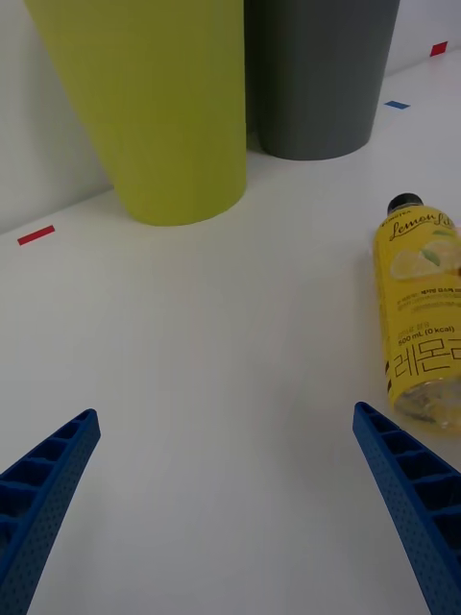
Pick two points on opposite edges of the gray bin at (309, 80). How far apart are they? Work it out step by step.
Real size ≈ 16.5 cm
Edges: (249, 79), (382, 79)
Size in the image = 382 − 249 = 133 px
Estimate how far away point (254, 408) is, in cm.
24.7
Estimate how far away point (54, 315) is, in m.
0.351
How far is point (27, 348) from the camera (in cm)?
32.5
